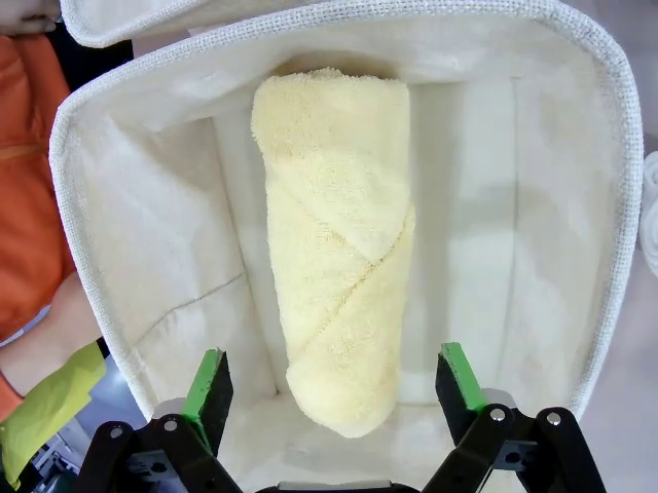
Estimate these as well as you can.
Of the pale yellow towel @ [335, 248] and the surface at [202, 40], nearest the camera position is the surface at [202, 40].
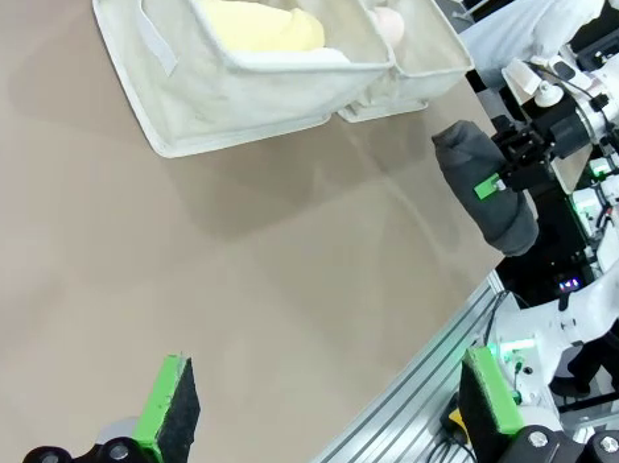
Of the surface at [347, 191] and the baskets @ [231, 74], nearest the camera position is the baskets @ [231, 74].
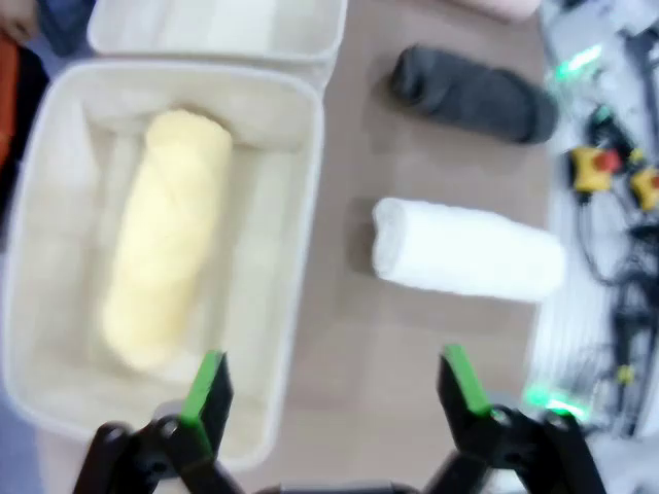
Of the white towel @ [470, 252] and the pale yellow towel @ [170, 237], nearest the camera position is the pale yellow towel.
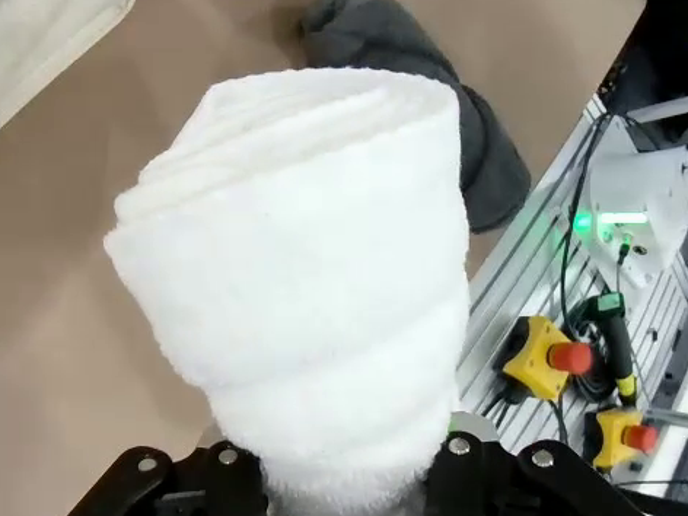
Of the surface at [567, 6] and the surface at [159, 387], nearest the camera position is the surface at [159, 387].
